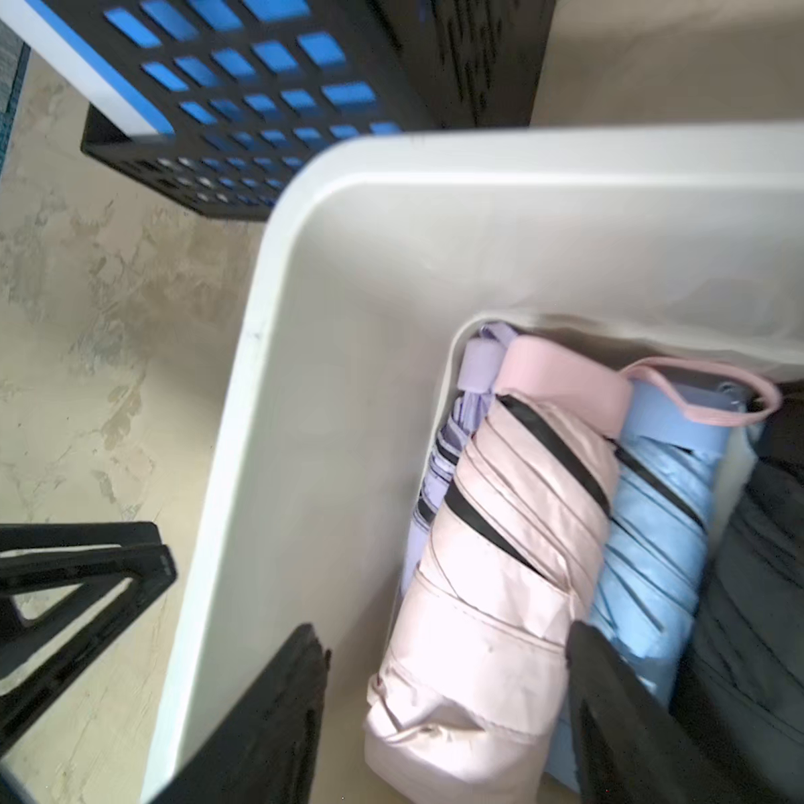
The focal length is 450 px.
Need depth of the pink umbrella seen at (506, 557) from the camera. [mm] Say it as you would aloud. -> One hundred fifty-three millimetres
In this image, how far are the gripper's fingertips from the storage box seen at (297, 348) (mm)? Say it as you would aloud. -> Eighty-seven millimetres
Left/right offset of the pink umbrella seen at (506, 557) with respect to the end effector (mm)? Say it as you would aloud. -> Twenty millimetres to the right
